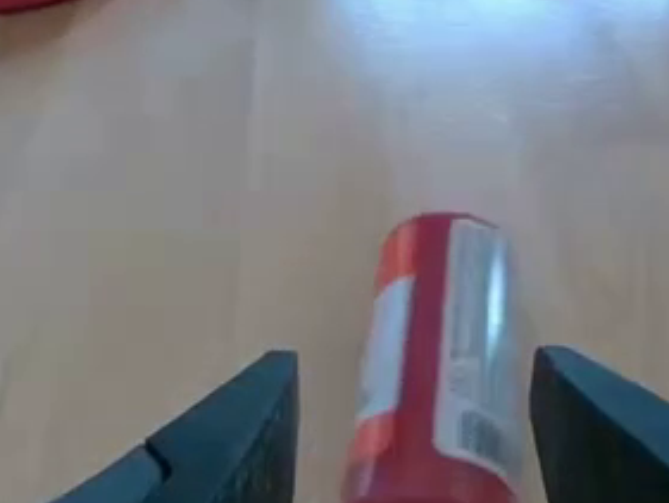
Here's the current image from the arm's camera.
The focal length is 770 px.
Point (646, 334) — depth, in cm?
19.8
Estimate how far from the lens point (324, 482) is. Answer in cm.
18.2
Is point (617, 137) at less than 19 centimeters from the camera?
No
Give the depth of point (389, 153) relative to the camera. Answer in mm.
266
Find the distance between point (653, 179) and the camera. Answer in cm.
23.7
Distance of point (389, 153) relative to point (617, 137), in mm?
75
